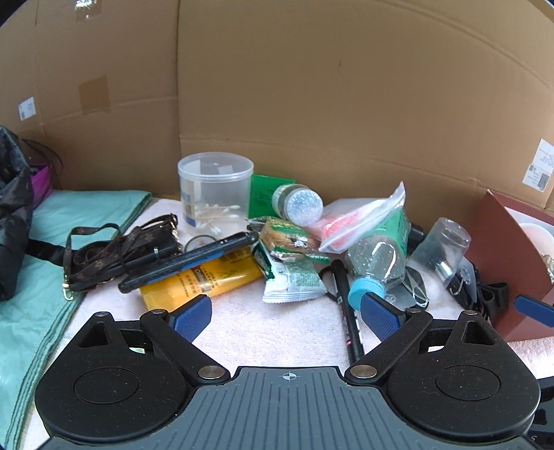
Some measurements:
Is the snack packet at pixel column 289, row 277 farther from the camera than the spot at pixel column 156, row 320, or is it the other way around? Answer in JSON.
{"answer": "snack packet at pixel column 289, row 277"}
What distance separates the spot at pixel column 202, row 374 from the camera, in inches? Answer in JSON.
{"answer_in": 2.3}
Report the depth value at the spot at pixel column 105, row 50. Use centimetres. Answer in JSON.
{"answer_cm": 23.3}
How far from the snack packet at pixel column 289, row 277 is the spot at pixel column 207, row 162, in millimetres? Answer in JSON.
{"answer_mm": 184}
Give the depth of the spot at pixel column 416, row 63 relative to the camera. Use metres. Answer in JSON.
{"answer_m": 0.233}
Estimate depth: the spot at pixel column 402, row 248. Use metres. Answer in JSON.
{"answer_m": 0.246}
